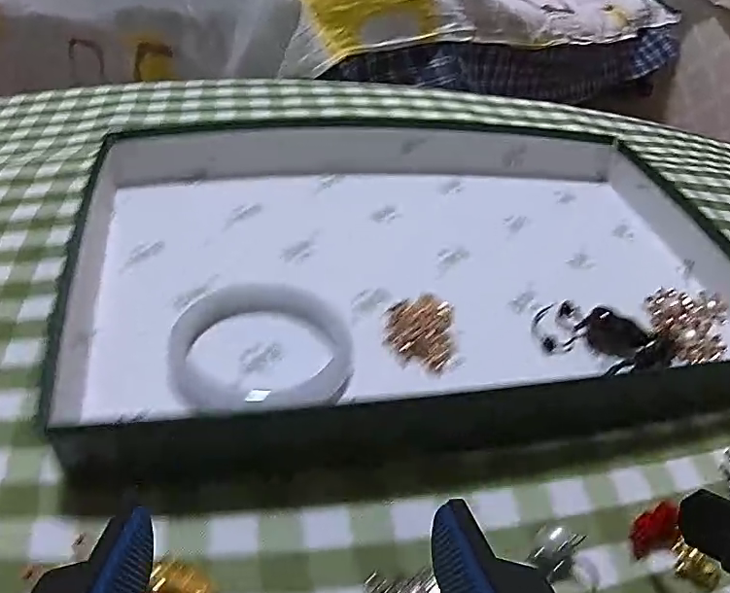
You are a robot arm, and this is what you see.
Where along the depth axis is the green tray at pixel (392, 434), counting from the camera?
I'd say 18.4 cm.
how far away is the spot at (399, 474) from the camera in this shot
19.4 cm, roughly.
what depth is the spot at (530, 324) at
Estimated at 26.4 cm.
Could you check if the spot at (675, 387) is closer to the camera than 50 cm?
Yes
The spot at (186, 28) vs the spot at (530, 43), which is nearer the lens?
Pretty sure it's the spot at (186, 28).
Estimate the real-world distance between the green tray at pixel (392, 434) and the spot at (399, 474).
Approximately 2.0 cm.
